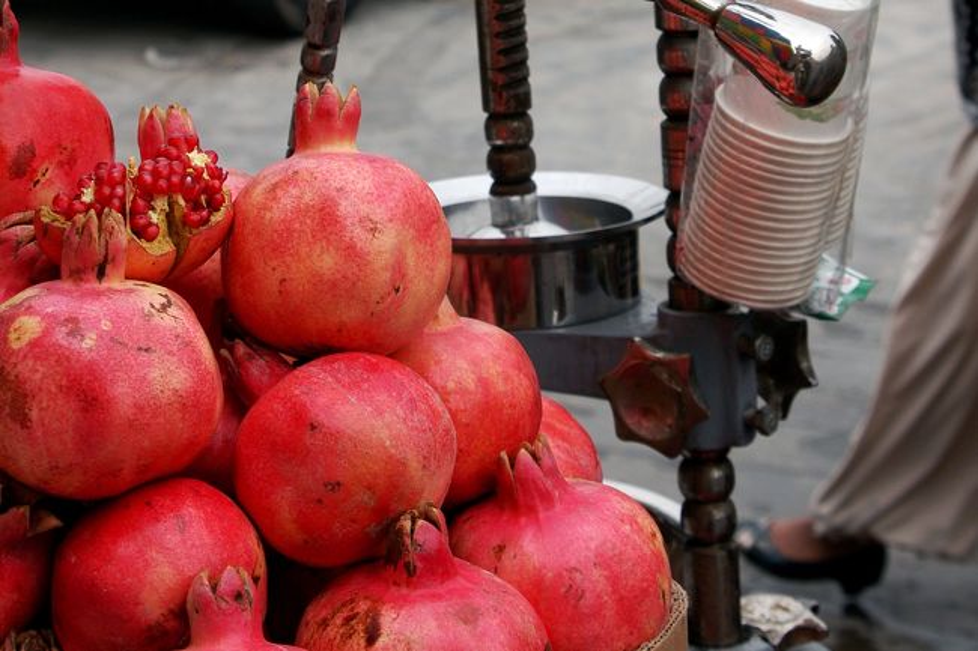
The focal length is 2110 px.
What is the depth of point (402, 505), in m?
0.90
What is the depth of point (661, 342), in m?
1.23
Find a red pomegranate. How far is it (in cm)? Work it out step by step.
Location: (336, 241)
Opposite edges: (327, 84), (342, 349)
Span in pixels = sqrt((342 - 327)**2 + (349 - 84)**2) = 265 px
Physical span ~ 11.7 cm
Depth = focal length * physical span / span in pixels = 2110 * 11.7 / 265 = 93.2 cm
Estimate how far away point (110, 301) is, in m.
0.87
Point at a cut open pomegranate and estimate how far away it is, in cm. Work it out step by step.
Location: (152, 199)
Opposite edges: (39, 242), (226, 172)
Span in pixels = sqrt((226 - 39)**2 + (242 - 172)**2) = 200 px
Physical span ~ 8.6 cm
Depth = focal length * physical span / span in pixels = 2110 * 8.6 / 200 = 90.7 cm
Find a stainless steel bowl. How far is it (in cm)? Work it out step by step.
Location: (549, 250)
Opposite edges: (453, 268), (661, 214)
Span in pixels = sqrt((661 - 453)**2 + (268 - 214)**2) = 215 px
Physical span ~ 13.1 cm
Depth = focal length * physical span / span in pixels = 2110 * 13.1 / 215 = 128.6 cm
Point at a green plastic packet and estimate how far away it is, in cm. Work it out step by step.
Location: (835, 290)
Opposite edges: (802, 313), (859, 272)
Span in pixels = sqrt((859 - 802)**2 + (313 - 272)**2) = 70 px
Physical span ~ 4.2 cm
Depth = focal length * physical span / span in pixels = 2110 * 4.2 / 70 = 126.6 cm
